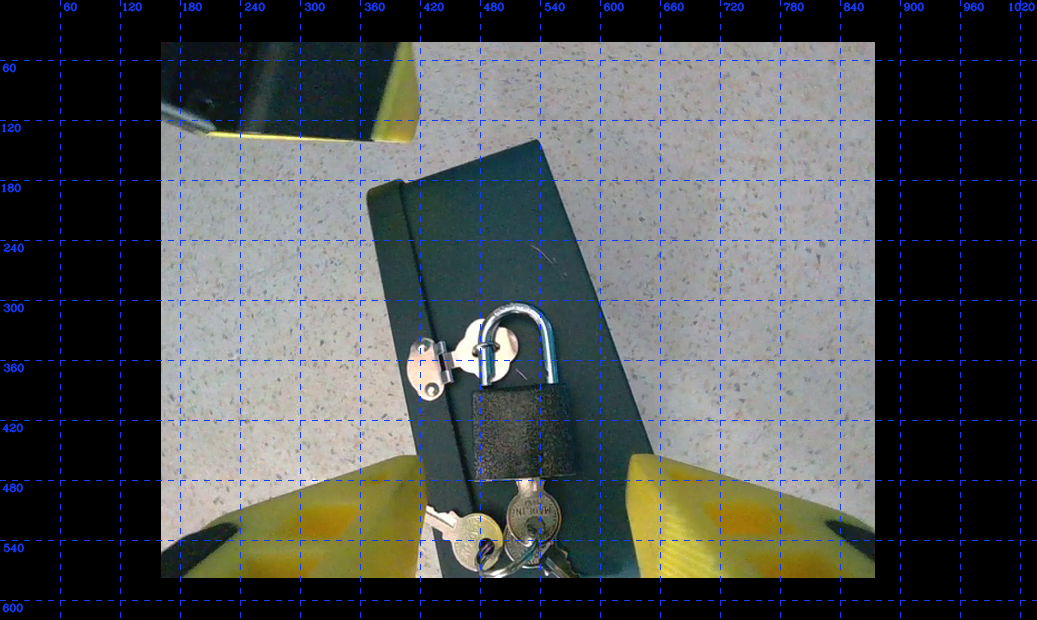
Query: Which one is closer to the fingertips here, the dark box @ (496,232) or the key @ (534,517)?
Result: The key
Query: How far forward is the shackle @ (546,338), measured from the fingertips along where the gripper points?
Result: ~2.6 inches
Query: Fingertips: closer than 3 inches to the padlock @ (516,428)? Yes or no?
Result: Yes
